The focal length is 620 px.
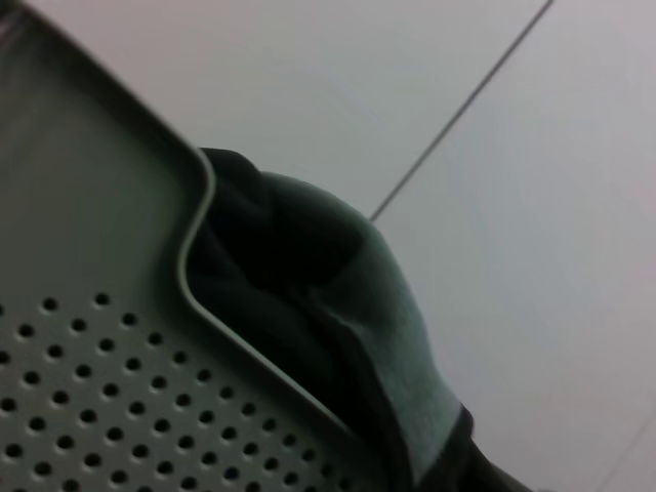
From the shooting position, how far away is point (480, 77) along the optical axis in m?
0.55

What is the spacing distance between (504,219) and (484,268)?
48 millimetres

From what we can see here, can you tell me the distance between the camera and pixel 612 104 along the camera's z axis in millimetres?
595

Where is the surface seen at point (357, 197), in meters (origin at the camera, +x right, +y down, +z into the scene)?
(0.030, -0.044, 0.528)

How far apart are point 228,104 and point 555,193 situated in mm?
315

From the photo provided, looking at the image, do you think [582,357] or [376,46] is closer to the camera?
[376,46]

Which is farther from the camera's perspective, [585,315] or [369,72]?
[585,315]

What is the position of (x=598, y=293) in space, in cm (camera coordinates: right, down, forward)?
(27.2, 4.4, 61.8)

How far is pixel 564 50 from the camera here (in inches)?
22.49

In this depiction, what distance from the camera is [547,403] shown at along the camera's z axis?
24.08 inches

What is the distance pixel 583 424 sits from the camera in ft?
2.06

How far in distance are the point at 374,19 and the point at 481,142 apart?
0.469 ft

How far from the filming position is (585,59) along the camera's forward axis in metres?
0.58

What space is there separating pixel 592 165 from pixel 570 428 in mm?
259

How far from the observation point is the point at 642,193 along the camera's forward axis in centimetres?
62.1

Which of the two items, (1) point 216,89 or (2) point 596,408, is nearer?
(1) point 216,89

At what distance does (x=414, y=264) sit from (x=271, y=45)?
22.1 cm

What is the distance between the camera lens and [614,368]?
0.63m

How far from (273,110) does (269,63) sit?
36mm

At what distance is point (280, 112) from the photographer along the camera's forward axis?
0.50 metres

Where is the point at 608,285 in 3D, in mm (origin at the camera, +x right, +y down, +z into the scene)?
(283, 36, 621)
